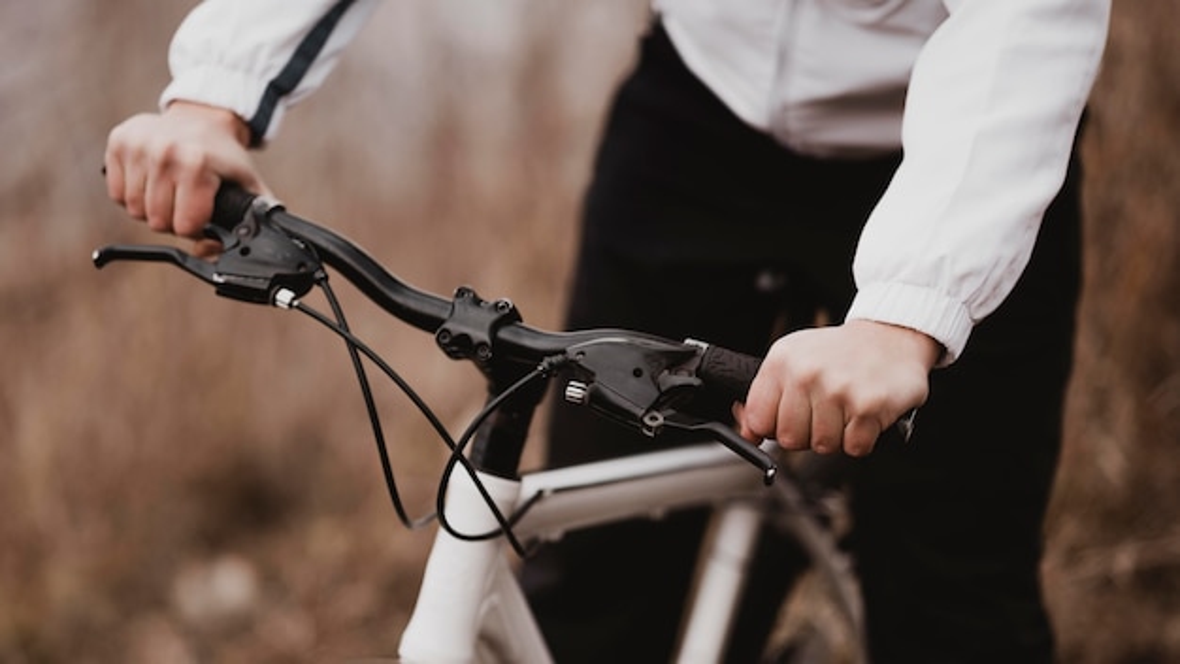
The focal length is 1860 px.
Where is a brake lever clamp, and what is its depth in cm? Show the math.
Location: (238, 261)
Opposite edges: (95, 251), (323, 266)
Size in pixels = √((323 − 95)² + (266 − 251)²) = 228 px
Real size ≈ 15.1 cm
Distance = focal length × real size ÷ size in pixels = 1860 × 15.1 ÷ 228 = 123.2 cm
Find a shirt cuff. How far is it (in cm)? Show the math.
Location: (917, 314)
Opposite edges: (858, 293), (969, 332)
Size in pixels = √((969 − 858)² + (332 − 293)²) = 118 px
Real size ≈ 7.2 cm
Distance = focal length × real size ÷ size in pixels = 1860 × 7.2 ÷ 118 = 113.5 cm
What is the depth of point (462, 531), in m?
1.26
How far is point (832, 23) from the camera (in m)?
1.40
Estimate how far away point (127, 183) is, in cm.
130.6
